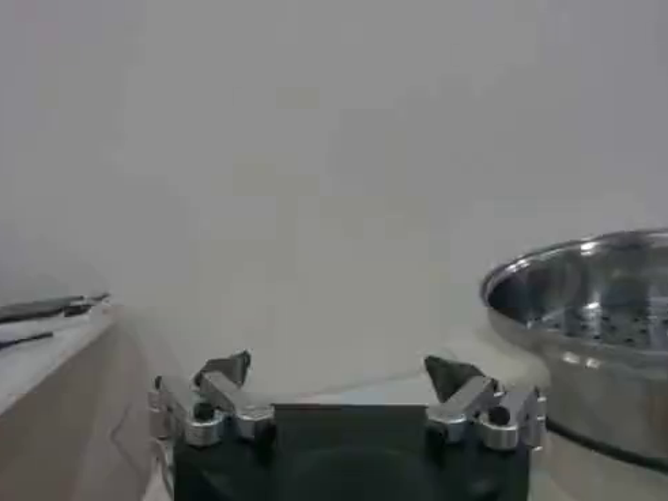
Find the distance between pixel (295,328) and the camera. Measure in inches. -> About 28.2 inches.
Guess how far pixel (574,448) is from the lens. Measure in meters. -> About 0.297 meters.
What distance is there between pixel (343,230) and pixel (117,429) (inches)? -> About 20.2 inches.
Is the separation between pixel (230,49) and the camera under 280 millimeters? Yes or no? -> No.
